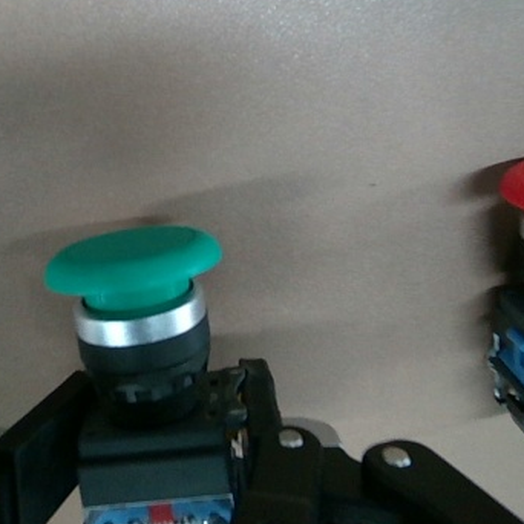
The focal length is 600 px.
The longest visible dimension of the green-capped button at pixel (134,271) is 3.6 cm.
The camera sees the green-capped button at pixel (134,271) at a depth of 12.3 cm.
